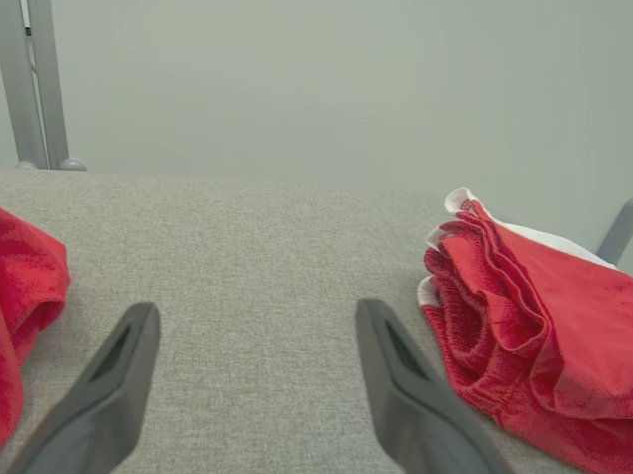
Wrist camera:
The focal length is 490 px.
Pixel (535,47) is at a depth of 77 centimeters.
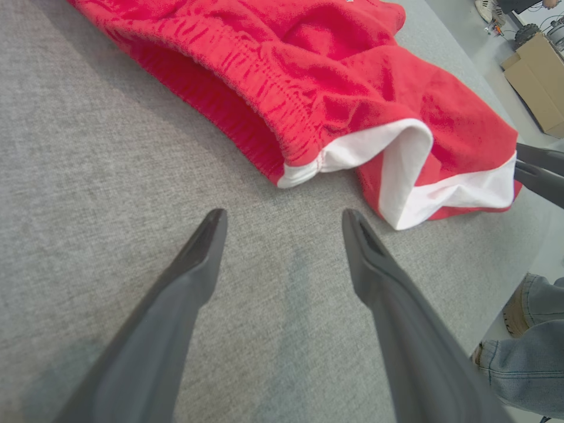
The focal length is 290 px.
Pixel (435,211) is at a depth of 19 centimeters.
